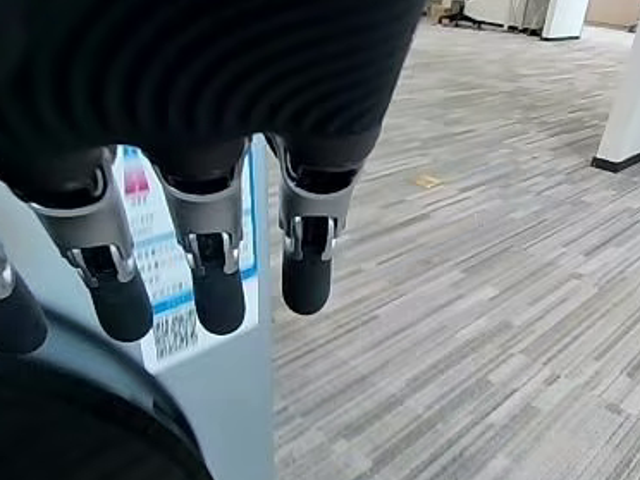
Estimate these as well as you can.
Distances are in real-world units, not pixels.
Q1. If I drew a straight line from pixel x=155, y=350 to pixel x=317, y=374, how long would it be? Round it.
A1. 78 centimeters.

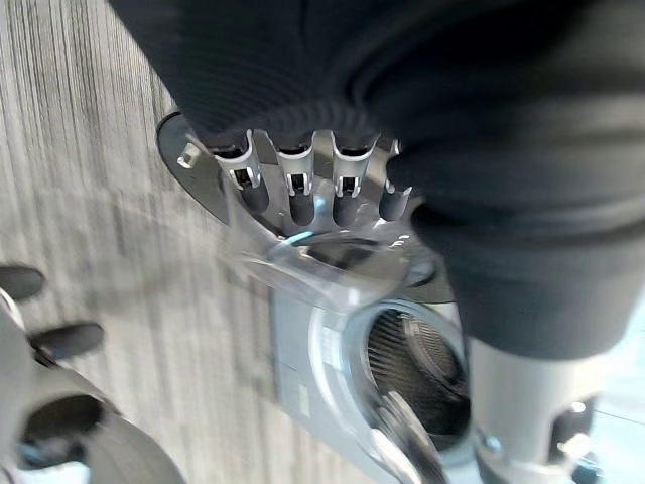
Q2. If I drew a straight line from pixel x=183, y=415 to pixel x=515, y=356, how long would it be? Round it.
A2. 83 centimeters.

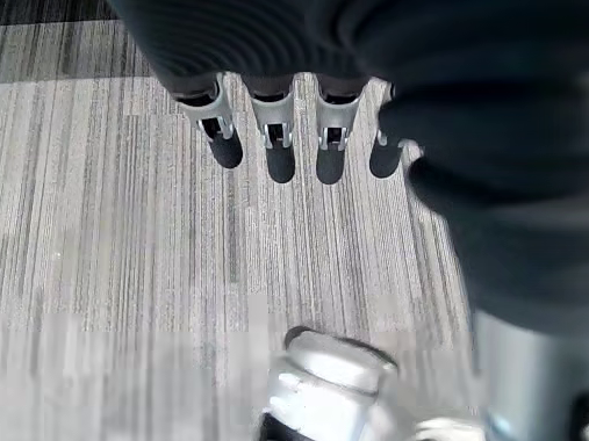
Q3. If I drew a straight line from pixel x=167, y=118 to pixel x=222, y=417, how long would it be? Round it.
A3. 48 centimeters.

